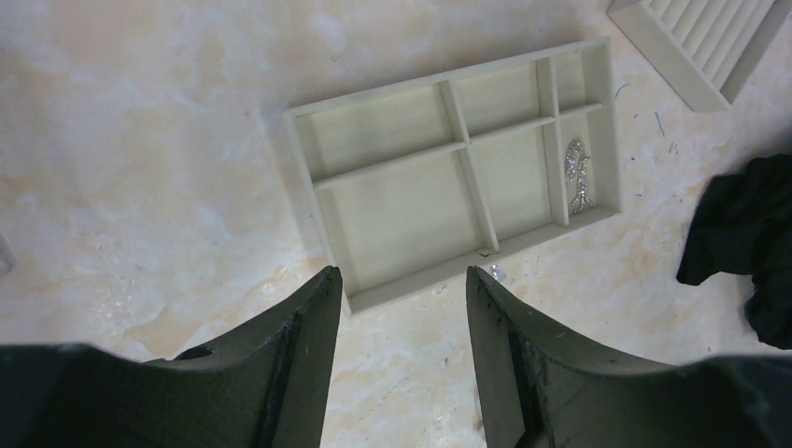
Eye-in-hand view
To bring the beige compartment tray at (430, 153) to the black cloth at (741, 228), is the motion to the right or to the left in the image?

Right

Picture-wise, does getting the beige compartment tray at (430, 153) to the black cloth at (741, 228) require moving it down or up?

Down

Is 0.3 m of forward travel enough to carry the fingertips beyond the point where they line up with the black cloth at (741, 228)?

Yep

